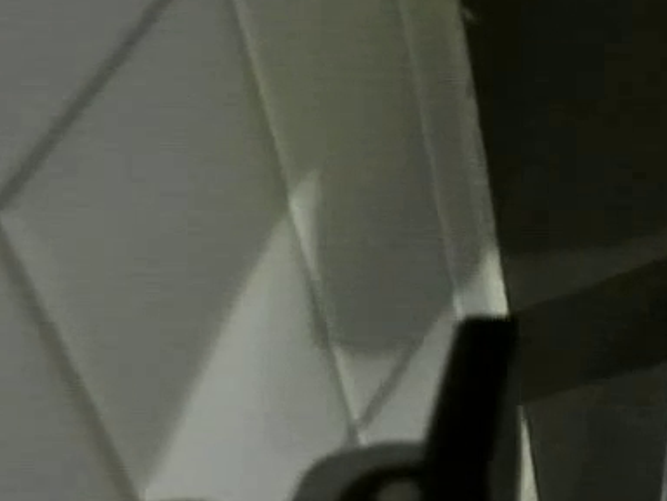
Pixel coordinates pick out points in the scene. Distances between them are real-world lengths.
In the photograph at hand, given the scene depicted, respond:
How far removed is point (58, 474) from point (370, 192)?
124mm

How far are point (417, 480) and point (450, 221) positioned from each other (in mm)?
272

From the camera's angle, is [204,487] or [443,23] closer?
[204,487]

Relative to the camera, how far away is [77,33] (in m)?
0.21

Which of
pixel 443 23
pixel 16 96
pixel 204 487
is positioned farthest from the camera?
pixel 443 23

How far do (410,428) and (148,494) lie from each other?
0.454 feet

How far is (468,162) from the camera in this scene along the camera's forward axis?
0.39 metres

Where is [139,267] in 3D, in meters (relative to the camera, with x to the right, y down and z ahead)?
(-0.033, 0.003, 0.238)

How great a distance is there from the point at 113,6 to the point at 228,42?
3.6 cm

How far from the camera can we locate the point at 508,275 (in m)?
0.43

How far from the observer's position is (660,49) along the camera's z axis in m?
0.34

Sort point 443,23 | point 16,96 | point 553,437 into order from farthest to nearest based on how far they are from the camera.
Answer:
1. point 553,437
2. point 443,23
3. point 16,96

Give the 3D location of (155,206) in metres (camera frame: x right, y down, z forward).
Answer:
(-0.030, -0.008, 0.240)

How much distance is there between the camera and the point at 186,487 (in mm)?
264

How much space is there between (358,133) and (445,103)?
0.190ft

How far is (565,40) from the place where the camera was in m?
0.36

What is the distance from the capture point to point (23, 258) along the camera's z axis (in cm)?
21.2

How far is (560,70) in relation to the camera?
1.194 feet

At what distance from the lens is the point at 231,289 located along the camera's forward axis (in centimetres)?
26.8

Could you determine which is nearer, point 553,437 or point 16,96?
point 16,96

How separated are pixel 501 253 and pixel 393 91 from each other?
0.11 m

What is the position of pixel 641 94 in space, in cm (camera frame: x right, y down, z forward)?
(8.8, -4.5, 35.8)
